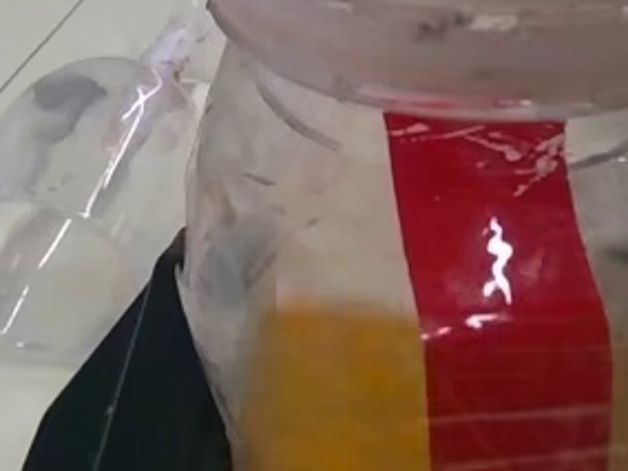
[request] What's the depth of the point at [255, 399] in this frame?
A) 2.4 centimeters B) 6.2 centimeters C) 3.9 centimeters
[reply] B
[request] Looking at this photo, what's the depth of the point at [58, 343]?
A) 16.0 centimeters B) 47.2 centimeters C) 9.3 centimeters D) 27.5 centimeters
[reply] D
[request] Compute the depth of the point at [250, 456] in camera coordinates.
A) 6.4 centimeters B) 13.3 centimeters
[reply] A
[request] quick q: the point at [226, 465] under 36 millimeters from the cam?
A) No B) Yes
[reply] A
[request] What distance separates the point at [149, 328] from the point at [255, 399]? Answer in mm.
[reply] 14 millimeters.
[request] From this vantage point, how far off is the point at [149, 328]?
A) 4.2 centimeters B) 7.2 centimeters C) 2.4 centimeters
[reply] B
